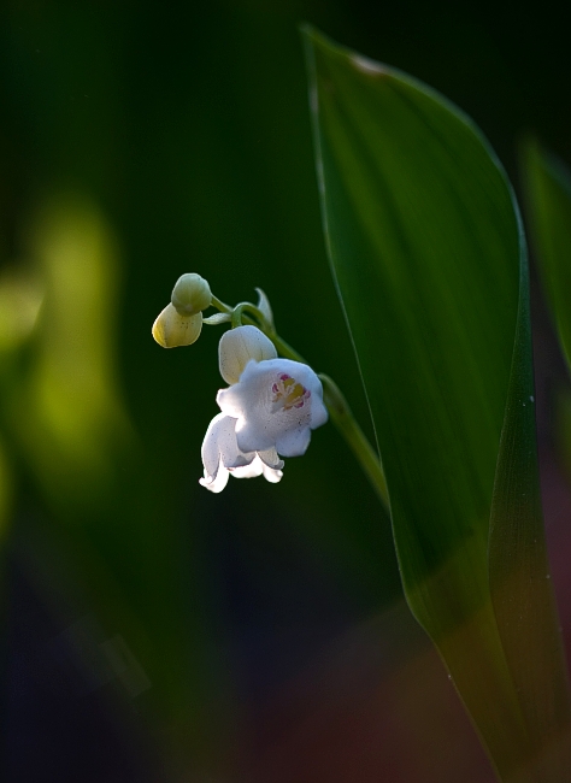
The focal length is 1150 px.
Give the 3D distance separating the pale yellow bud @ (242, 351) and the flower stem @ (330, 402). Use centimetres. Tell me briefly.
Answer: roughly 1.0 centimetres
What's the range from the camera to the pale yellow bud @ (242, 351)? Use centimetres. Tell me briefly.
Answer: Estimated at 8.8 centimetres.
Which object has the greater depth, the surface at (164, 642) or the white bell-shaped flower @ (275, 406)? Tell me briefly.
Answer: That's the surface at (164, 642).
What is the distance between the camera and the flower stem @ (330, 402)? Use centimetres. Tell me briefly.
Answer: It's 9.3 centimetres away.
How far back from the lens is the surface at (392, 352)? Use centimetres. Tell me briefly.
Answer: 9.0 centimetres from the camera.
